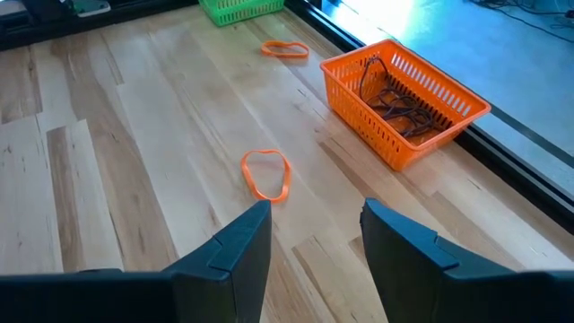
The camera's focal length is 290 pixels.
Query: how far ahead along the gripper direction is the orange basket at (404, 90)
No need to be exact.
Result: 11 inches
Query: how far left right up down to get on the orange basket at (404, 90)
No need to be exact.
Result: 5 inches right, then 0 inches up
